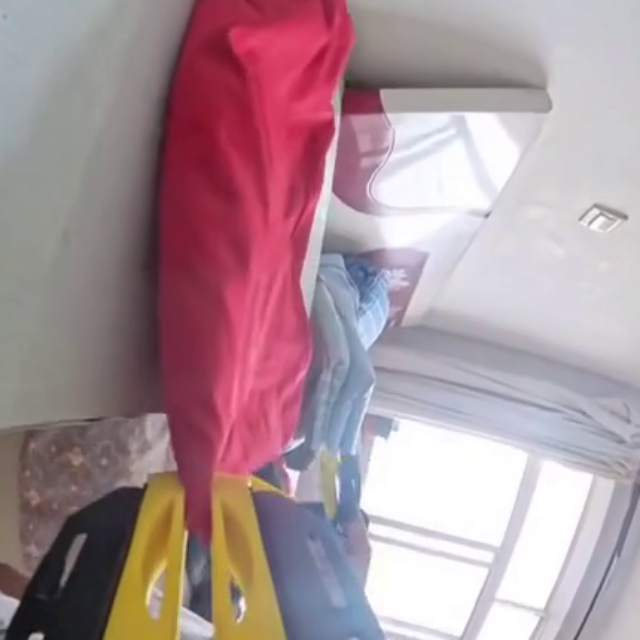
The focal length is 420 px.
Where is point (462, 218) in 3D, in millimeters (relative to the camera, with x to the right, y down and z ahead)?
(339, -254, 1019)

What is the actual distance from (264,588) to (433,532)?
9.963 ft

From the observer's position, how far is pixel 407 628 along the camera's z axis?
2503 mm

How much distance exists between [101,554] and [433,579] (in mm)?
3187

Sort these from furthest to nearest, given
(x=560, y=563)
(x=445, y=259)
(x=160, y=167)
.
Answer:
(x=560, y=563) → (x=445, y=259) → (x=160, y=167)

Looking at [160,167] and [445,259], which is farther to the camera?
[445,259]

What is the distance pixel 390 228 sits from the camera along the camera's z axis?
108.5cm

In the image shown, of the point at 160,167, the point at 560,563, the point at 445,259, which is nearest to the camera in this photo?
the point at 160,167

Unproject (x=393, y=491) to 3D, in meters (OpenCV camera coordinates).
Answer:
(0.547, 1.134, 2.749)

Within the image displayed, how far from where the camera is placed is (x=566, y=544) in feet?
8.21

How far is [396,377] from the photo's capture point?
275.6 cm

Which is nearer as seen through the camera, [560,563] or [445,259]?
[445,259]

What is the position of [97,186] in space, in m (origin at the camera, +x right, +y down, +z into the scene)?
(-0.067, -0.047, 0.124)

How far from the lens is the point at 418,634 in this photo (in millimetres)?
2495

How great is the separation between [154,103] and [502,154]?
2.413 ft

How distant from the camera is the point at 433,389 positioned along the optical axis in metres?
2.69

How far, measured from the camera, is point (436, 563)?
2.61 metres

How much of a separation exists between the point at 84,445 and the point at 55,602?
63.4cm

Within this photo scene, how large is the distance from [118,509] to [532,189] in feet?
3.37

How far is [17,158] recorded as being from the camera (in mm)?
92

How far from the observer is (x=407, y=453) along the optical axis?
109.33 inches

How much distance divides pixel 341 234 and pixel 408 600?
8.845 feet
